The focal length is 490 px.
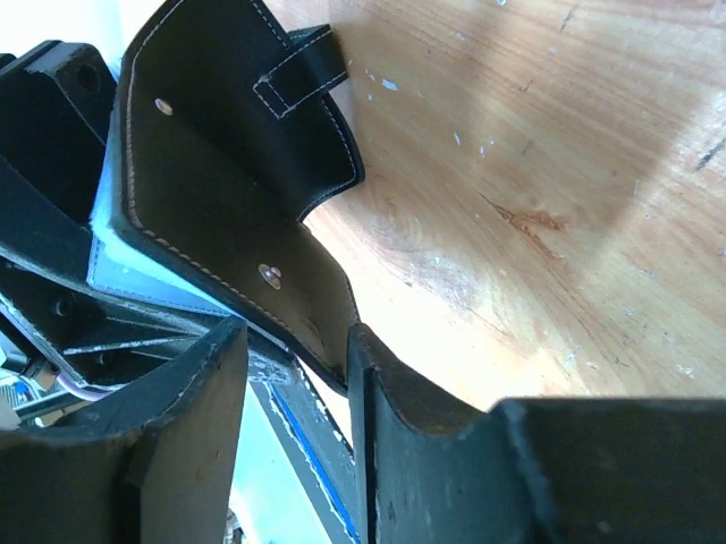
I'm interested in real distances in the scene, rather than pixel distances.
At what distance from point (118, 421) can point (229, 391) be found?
0.050 metres

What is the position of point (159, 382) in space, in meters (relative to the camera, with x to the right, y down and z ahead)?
(-0.039, 0.021, 0.090)

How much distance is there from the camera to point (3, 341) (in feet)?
0.504

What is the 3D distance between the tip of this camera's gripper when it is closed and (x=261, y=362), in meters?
0.021

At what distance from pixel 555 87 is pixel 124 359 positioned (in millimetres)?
164

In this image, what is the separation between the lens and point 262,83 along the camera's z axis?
178 millimetres

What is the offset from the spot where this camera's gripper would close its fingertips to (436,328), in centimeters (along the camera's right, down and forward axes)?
(4.9, 0.5, 4.5)

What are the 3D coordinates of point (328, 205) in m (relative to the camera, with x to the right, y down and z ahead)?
(-0.018, -0.033, 0.240)

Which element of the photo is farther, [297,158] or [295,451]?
[295,451]

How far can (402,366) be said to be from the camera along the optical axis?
10.3cm

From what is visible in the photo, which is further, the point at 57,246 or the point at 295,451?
the point at 295,451

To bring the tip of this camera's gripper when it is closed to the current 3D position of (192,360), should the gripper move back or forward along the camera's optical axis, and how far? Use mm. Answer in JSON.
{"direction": "back", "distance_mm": 46}

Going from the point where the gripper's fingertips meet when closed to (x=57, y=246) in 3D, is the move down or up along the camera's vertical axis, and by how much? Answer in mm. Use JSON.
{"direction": "up", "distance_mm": 24}

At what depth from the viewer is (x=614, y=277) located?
126 mm

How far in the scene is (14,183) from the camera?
4.68 inches

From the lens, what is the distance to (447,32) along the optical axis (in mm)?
148

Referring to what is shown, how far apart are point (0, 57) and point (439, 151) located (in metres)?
0.139

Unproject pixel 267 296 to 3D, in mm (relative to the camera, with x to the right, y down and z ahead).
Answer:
(-27, 7, 137)

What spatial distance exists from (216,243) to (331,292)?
5.8 cm

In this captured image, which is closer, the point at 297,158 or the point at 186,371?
the point at 186,371

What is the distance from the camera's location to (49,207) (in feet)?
0.414

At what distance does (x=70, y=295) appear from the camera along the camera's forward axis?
151mm

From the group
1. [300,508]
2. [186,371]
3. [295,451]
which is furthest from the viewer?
[300,508]

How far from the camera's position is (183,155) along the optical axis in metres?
0.138

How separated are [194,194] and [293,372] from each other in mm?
68

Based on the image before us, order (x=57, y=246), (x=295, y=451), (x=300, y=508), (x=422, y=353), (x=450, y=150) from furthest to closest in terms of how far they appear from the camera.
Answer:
(x=300, y=508)
(x=295, y=451)
(x=422, y=353)
(x=450, y=150)
(x=57, y=246)

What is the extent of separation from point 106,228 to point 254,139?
83 millimetres
